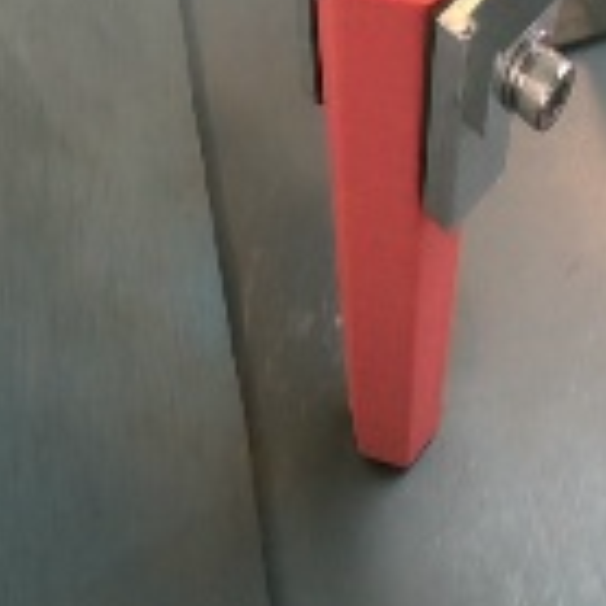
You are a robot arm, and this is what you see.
camera to the point at x=507, y=320 longer than camera to the point at x=364, y=89?
yep
For this image, determine the depth of the point at x=377, y=211. Roughly is fine. Write numbers in words.
fifteen centimetres
How far away from the viewer does the point at x=180, y=202 sit? Roughly is fine. Write numbers in words.
twenty-six centimetres
Please determine how far apart the point at x=398, y=146 and the point at x=180, y=202 are. Roughly is fine. Write numbers in words.
fourteen centimetres
How far off is the point at x=106, y=250 from whoever took this picture? Roughly is fine. Write numbers in words.
twenty-three centimetres
how far away is the point at x=555, y=228 from the camera in this shot
Roughly is fine. Write numbers in words.
twenty-seven centimetres
How far back from the lens is the point at x=398, y=146? Roughly is fine. Write numbers in words.
fourteen centimetres
What is the direct line distance between the point at x=555, y=228 and the point at x=364, y=89? Roughly is fine. Write numbers in words.
seventeen centimetres
